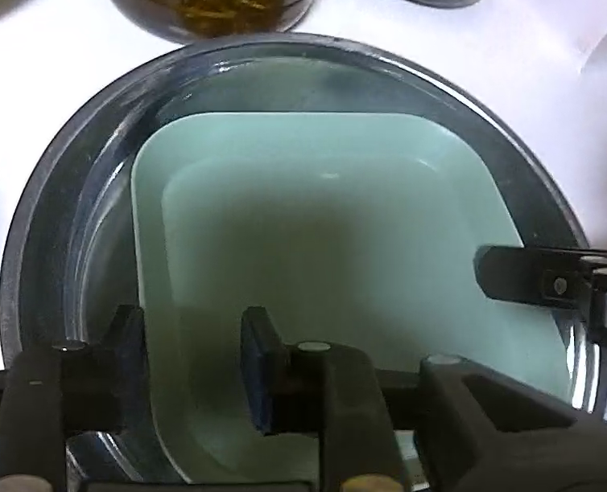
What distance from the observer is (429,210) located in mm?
227

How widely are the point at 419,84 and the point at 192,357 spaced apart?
5.67 inches

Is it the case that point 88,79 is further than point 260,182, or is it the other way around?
point 88,79

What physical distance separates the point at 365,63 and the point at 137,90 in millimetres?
94

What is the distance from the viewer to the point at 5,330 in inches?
5.95

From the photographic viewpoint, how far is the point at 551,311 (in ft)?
0.667

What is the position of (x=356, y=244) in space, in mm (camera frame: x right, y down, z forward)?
(18, 0, 207)

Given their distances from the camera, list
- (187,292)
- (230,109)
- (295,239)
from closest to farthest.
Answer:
(187,292), (295,239), (230,109)

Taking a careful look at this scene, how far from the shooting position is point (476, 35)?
32.4 centimetres

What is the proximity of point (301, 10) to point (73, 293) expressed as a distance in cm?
18.0

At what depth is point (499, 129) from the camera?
0.778 ft

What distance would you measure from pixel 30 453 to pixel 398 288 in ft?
0.499

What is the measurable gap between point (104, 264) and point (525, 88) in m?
0.248

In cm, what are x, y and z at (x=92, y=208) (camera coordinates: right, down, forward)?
(-6.8, -1.2, 18.5)

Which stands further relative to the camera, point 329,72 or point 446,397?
point 329,72

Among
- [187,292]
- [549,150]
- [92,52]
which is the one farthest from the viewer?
[549,150]

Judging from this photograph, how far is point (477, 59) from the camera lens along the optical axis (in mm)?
314

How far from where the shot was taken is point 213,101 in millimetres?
218

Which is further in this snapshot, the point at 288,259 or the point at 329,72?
the point at 329,72

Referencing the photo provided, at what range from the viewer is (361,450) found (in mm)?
74

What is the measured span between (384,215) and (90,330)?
0.110 metres

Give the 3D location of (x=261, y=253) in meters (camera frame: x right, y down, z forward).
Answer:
(-0.014, 0.002, 0.195)

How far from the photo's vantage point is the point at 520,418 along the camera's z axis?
85mm
